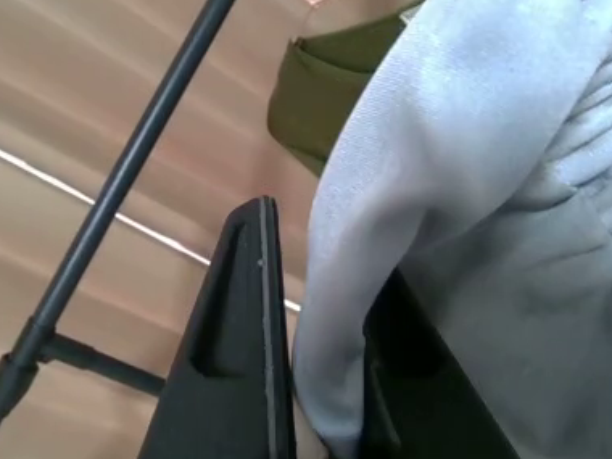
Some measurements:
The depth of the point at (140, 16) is 0.62 metres.
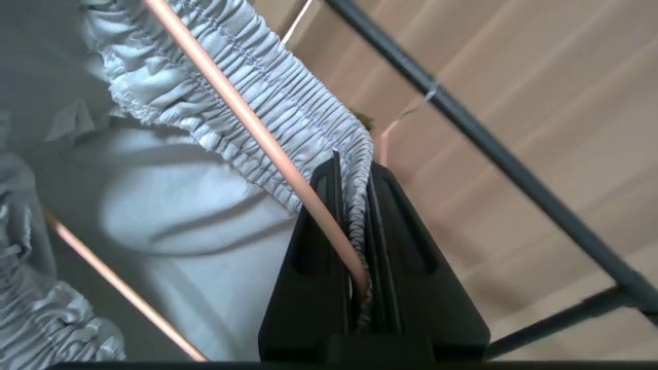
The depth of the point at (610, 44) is 0.47 metres.
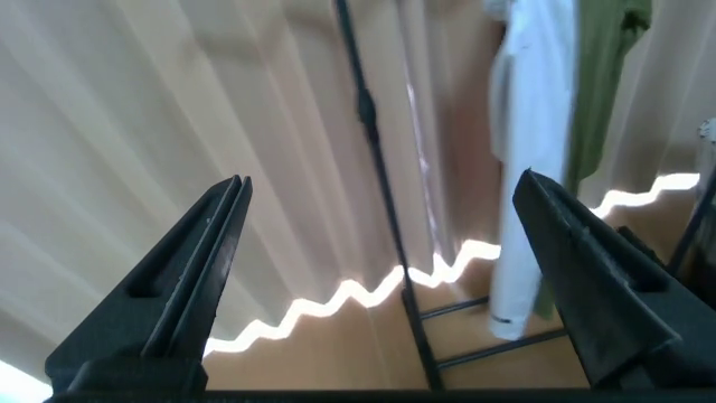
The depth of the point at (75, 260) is 0.89 metres.
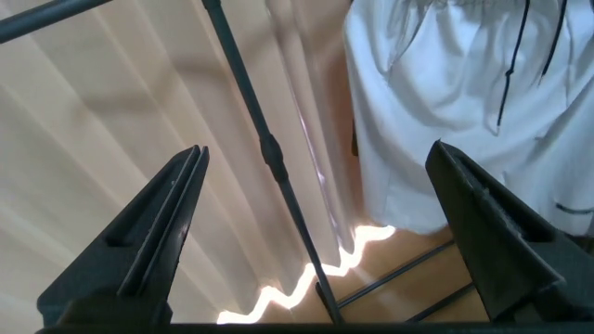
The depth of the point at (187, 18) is 0.51 metres.
